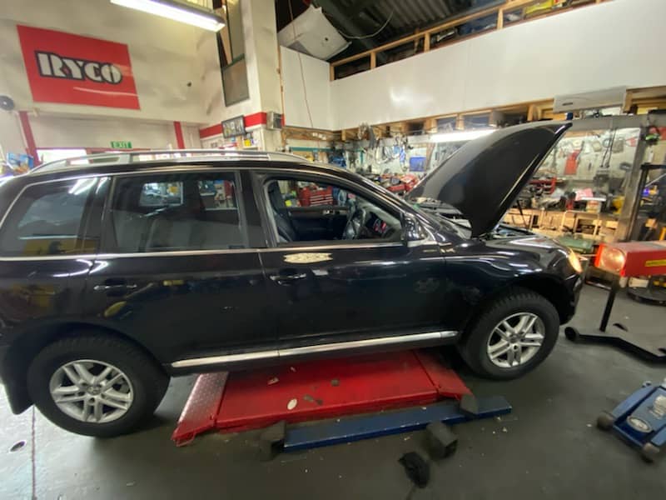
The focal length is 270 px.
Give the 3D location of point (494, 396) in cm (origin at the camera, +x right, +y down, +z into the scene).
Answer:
(111, 100, 183)

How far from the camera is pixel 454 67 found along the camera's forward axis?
430 cm

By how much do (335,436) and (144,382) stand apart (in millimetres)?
1180

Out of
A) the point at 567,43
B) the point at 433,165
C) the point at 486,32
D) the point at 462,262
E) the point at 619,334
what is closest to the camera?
the point at 462,262

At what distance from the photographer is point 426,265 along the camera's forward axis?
1699 mm

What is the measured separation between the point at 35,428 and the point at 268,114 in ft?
16.9

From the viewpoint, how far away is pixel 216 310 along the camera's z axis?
1.53 meters

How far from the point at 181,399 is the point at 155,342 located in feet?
2.40

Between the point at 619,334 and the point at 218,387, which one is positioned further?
the point at 619,334

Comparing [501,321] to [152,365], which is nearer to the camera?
[152,365]

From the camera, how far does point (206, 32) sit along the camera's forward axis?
20.1 ft

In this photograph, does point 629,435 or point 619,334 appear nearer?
point 629,435

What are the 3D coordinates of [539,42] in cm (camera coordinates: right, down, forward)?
(278, -279, 358)

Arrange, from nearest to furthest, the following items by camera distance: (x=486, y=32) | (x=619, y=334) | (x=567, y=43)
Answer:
(x=619, y=334) → (x=567, y=43) → (x=486, y=32)

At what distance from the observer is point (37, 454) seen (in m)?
1.61

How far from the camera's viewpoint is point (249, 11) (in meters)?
4.82

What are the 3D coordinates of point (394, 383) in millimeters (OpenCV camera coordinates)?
(434, 948, 1892)

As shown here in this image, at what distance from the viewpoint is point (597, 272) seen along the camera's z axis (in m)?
3.65

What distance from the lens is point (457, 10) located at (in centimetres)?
521

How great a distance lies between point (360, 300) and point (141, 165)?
1.49 meters

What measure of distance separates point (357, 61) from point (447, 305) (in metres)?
6.84

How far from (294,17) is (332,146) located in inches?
119

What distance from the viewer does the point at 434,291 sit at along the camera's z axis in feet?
5.77
